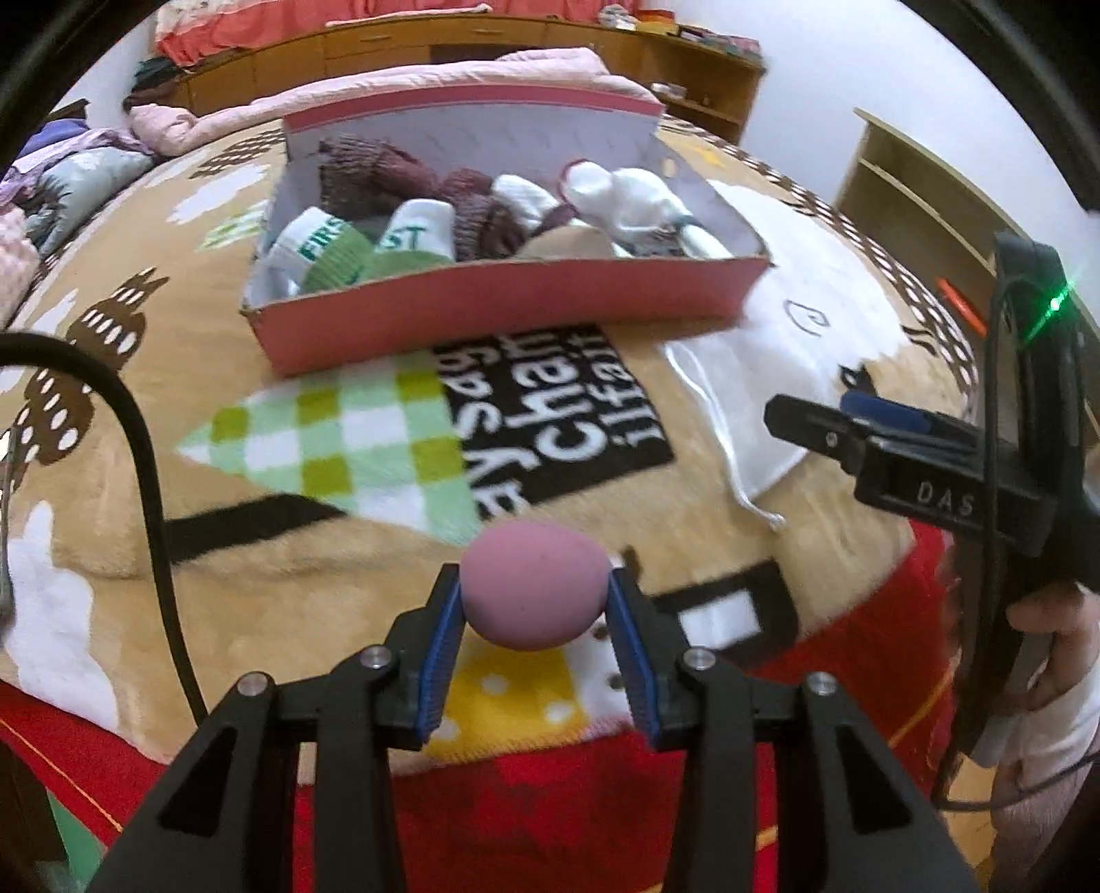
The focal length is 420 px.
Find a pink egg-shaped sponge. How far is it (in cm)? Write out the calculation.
Position in the image: (533, 581)
Opposite edges: (522, 649), (542, 522)
Span in the image = sqrt((542 - 522)^2 + (649 - 522)^2) = 129 px
Physical span ≈ 3.5 cm
Distance from the camera = focal length * physical span / span in the image = 420 * 3.5 / 129 = 11.4 cm
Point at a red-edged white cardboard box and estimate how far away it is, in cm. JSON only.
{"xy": [533, 131], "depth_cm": 23.3}
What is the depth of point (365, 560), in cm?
15.0
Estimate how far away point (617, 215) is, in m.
0.215
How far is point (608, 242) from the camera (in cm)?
18.4
